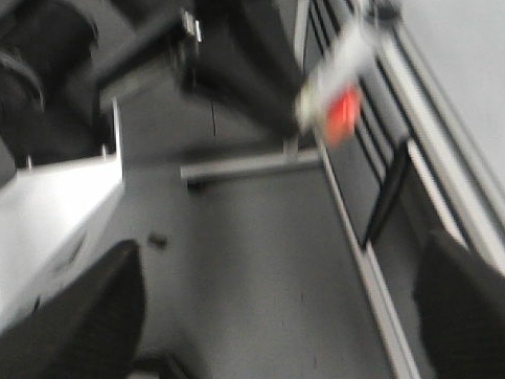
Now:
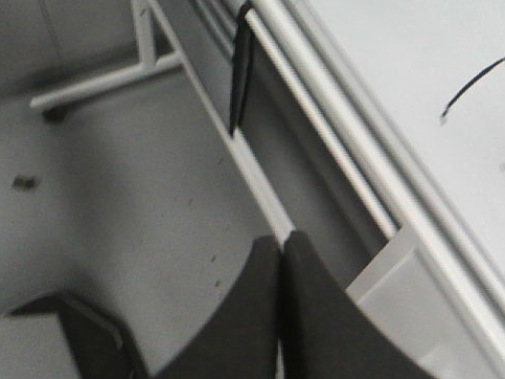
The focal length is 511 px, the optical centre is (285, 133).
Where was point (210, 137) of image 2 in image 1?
[333, 236]
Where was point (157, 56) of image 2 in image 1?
[299, 149]
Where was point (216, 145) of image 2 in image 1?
[337, 245]
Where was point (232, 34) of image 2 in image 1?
[388, 160]
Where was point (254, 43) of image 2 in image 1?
[407, 171]
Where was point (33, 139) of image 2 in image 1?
[175, 202]
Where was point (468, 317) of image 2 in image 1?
out of view
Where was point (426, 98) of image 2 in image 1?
out of view
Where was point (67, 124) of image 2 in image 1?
[205, 195]
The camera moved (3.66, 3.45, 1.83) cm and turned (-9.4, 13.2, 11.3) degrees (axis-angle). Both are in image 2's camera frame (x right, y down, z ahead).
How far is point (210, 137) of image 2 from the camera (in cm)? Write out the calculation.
Match in image 1: (333, 236)
Lens distortion: small
With the camera's turn undone = (333, 236) rotated by (9.4, -13.2, -11.3) degrees = (226, 151)
Shift in x = 226 − 210 = 16 px
Pixels from centre = 226 − 285 = -59 px
Depth = (focal length × move right − pixels from centre × move ahead) / shift = (511 × 3.66 − (-59) × 1.83) / 16 = (1870.26 − (-107.97)) / 16 = 1978.23 / 16 = 123.6 cm
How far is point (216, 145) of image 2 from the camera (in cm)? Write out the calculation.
Match in image 1: (337, 245)
Lens distortion: small
With the camera's turn undone = (337, 245) rotated by (9.4, -13.2, -11.3) degrees = (232, 159)
Shift in x = 232 − 216 = 16 px
Pixels from centre = 232 − 285 = -53 px
Depth = (focal length × move right − pixels from centre × move ahead) / shift = (511 × 3.66 − (-53) × 1.83) / 16 = (1870.26 − (-96.99)) / 16 = 1967.25 / 16 = 123.0 cm
